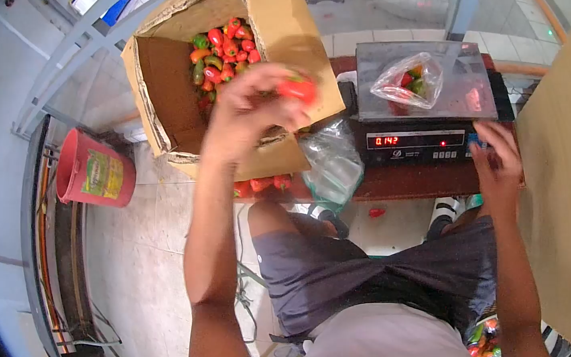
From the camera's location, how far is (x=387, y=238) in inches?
36.81

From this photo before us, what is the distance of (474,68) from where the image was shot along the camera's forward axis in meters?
0.427

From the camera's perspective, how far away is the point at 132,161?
1628 mm

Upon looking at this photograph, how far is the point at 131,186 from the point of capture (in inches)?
62.99

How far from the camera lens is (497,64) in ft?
2.589

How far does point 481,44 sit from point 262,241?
138.4 centimetres

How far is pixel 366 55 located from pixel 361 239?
2.367 ft

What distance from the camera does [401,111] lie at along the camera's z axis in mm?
492

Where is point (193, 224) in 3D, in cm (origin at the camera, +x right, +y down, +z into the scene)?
(-12.5, 6.3, 31.4)

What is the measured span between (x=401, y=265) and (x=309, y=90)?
39.2 centimetres

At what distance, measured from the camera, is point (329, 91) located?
38.5cm

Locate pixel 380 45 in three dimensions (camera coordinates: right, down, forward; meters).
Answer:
(0.232, -0.337, 0.527)

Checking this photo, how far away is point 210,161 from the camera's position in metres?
0.280

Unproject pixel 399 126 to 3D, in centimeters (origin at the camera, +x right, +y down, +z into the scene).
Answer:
(25.6, -11.7, 50.6)

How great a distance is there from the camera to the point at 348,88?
2.088 ft

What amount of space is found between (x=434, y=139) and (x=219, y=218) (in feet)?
1.591
